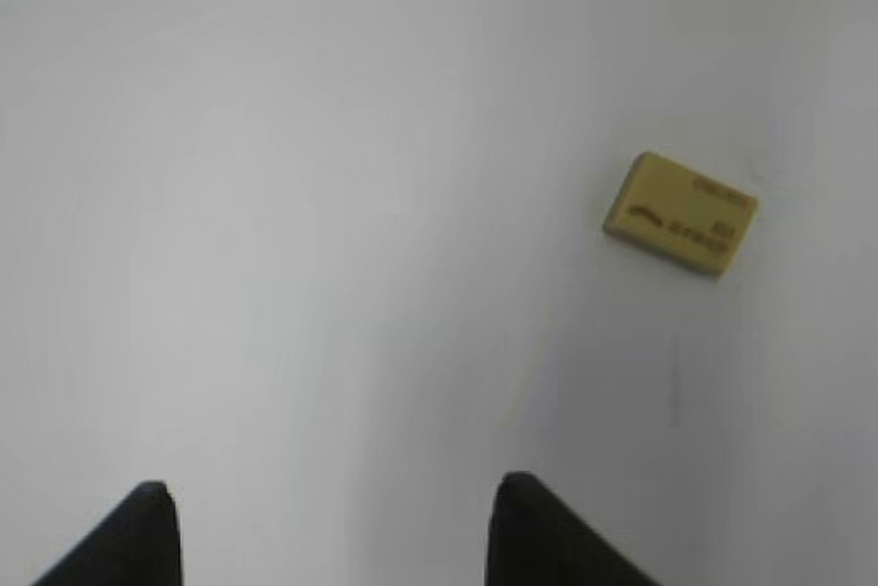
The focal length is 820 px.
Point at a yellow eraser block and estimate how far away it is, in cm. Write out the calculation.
Pixel: (675, 212)
Edges: (622, 189), (740, 242)
Size in the image = √((740 − 622)² + (242 − 189)²) = 129 px
True size ≈ 3.2 cm
Distance = focal length × true size / size in the image = 820 × 3.2 / 129 = 20.3 cm
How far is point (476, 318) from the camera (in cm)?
22.2
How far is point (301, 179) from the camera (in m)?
0.220
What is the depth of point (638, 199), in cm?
20.6
